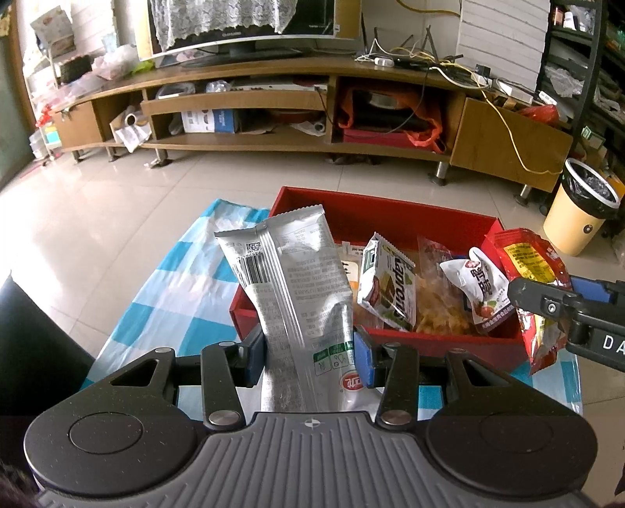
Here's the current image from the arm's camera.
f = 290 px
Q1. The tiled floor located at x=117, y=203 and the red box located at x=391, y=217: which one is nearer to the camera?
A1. The red box

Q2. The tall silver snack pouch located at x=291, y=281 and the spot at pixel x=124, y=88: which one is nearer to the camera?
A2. The tall silver snack pouch located at x=291, y=281

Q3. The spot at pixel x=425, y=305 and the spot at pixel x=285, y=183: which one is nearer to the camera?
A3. The spot at pixel x=425, y=305

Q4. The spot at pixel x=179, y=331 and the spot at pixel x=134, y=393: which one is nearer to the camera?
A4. The spot at pixel x=134, y=393

